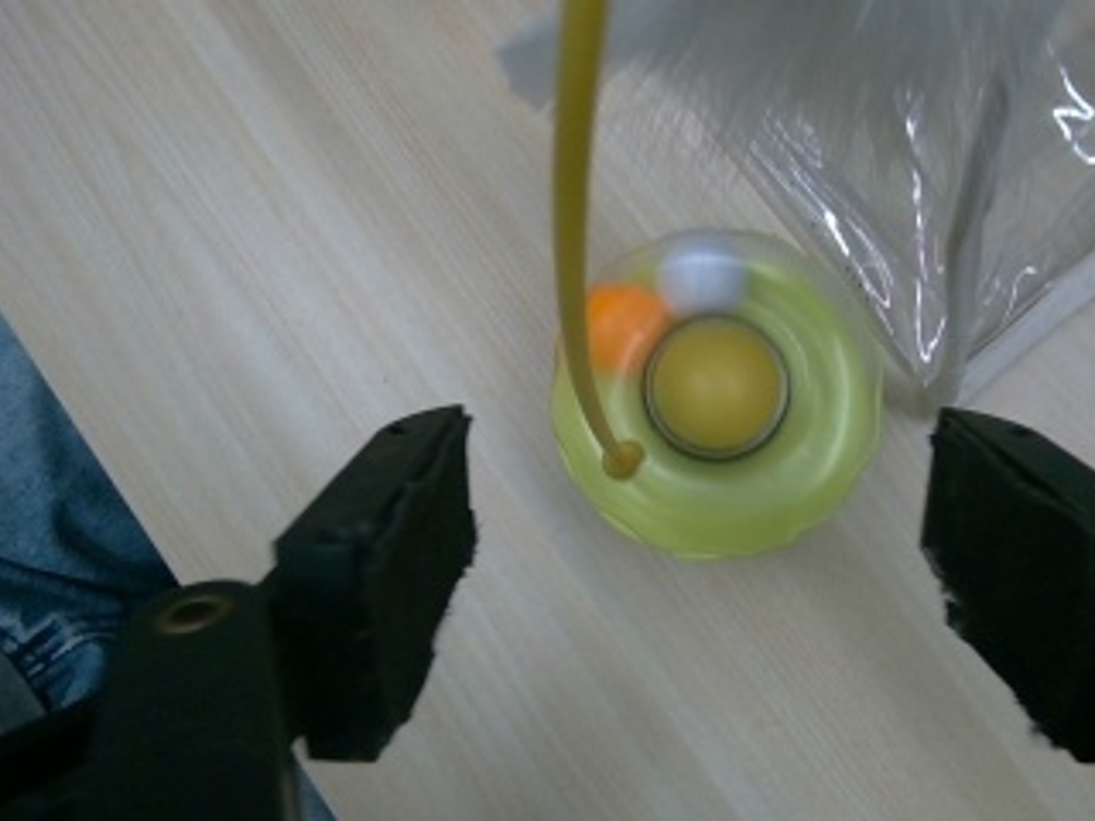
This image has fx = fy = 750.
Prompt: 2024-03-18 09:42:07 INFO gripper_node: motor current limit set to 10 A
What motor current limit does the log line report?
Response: The log line reports a motor current limit of 10 A.

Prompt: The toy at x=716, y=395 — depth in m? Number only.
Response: 0.180

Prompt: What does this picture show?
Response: It shows a top-down view of a round green object holding an orange ball and a whitish ball, sitting on a light wood-grain surface between two dark gripper fingers.

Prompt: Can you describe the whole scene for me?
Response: A camera looks down at a pale wood-grain surface with a round, yellowish-green object on it that has a thin curved stem and two balls inside. Clear plastic lies at the upper right, and some blue denim shows at the left edge. Two dark gripper fingers reach in from the lower left and right.

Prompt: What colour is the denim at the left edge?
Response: The denim is blue.

